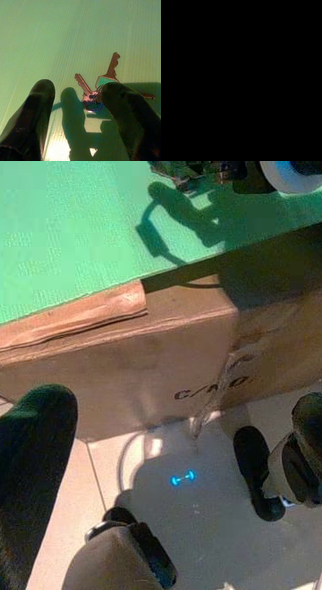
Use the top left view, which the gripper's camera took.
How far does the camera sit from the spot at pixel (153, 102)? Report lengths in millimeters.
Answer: 117 millimeters
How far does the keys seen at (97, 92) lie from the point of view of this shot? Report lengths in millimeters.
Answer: 125 millimeters
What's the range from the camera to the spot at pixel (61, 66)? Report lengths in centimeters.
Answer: 14.7 centimeters
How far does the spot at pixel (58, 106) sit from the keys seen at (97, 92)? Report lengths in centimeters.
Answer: 4.0 centimeters
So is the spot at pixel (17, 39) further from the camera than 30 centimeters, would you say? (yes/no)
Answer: no
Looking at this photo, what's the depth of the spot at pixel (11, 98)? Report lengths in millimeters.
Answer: 144 millimeters
